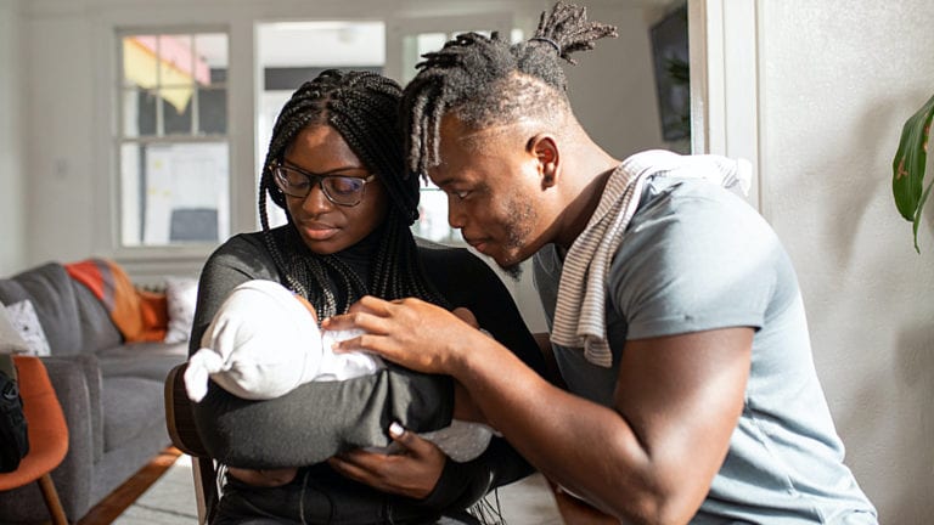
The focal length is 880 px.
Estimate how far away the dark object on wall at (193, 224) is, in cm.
628.9
